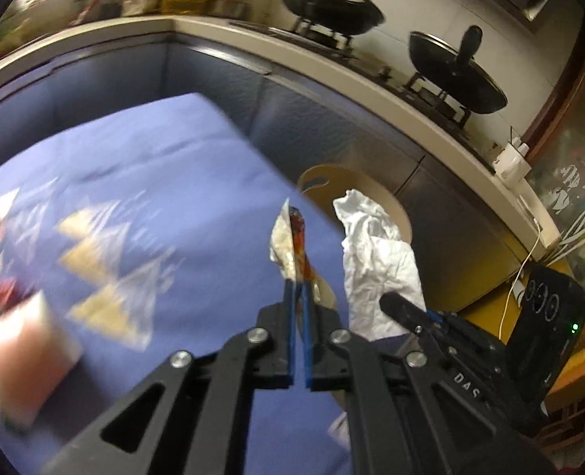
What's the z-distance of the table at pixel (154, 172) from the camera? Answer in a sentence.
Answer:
The table at pixel (154, 172) is at a depth of 0.228 meters.
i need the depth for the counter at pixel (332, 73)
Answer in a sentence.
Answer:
From where the picture was taken, the counter at pixel (332, 73) is about 0.381 meters away.
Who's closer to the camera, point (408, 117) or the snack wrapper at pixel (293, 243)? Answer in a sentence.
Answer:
Between the snack wrapper at pixel (293, 243) and point (408, 117), the nearer to the camera turns out to be the snack wrapper at pixel (293, 243).
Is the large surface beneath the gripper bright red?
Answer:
No, the large surface beneath the gripper is blue.
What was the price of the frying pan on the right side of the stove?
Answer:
The price of the frying pan cannot be determined from the photo.
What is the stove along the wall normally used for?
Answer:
A stove is normally used for heating and cooking food.
